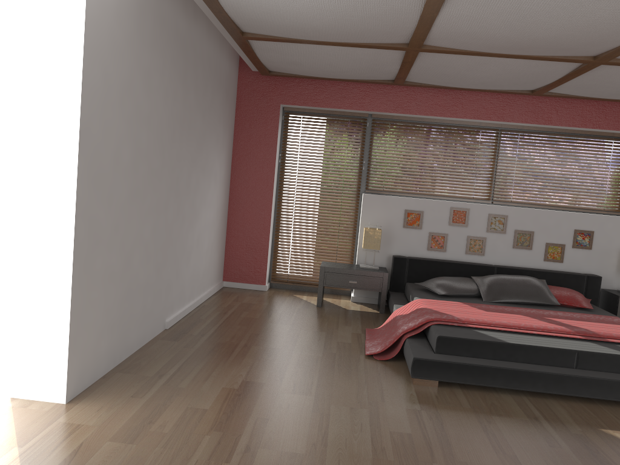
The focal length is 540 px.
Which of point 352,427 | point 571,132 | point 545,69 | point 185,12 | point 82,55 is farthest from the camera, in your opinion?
point 571,132

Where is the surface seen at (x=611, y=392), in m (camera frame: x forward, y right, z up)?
(3.40, 1.91, -1.01)

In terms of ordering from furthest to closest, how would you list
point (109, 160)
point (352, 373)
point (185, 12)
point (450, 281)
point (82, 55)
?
point (450, 281) > point (185, 12) > point (352, 373) > point (109, 160) > point (82, 55)

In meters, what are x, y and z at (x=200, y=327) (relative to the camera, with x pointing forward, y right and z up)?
(4.42, -0.90, -0.78)

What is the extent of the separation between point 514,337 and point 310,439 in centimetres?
183

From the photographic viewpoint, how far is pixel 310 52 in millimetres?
4520

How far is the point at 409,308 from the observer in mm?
4561

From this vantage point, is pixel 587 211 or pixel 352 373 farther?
pixel 587 211

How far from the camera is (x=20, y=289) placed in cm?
276

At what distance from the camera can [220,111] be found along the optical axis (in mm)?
5355

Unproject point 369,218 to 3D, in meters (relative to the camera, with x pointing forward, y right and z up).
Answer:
(5.88, 0.65, 0.15)

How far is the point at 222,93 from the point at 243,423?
356 cm

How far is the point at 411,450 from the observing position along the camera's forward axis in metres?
2.62

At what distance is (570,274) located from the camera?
5.58 metres

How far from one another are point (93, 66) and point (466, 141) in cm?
439

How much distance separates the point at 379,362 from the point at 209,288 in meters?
2.32

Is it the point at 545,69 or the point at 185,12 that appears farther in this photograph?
the point at 545,69

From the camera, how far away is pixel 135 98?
3301mm

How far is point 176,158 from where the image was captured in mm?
4160

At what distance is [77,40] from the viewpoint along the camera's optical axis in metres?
2.63

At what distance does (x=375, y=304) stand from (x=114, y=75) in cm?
383

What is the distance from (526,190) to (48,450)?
5293 mm

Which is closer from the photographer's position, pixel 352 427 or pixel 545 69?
pixel 352 427
